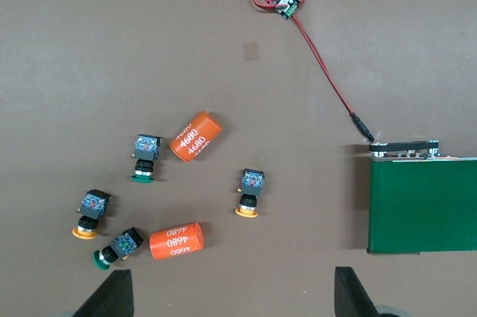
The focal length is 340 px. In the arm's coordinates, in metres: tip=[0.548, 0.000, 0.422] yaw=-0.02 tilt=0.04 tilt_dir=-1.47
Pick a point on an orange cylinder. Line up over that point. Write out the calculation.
Orange cylinder: pixel (203, 129)
Where the gripper would land: (250, 150)
Error right in the picture ≈ -0.074 m
Error up in the picture ≈ 0.042 m
Picture right, in the arm's axes = (cos(yaw), sin(yaw)) = (cos(-0.02), sin(-0.02)) = (1.000, -0.020)
Picture up, in the arm's axes = (-sin(yaw), cos(yaw)) = (0.020, 1.000)
Move = error right * picture right + error up * picture up = -0.074 * (1.000, -0.020) + 0.042 * (0.020, 1.000) = (-0.073, 0.043) m
Goal = tip + move = (0.548, 0.000) + (-0.073, 0.043) = (0.475, 0.043) m
Distance to move = sqrt((-0.073)^2 + 0.043^2) = 0.085 m
Already lined up (within 0.02 m)? 0.085 >= 0.02, so no
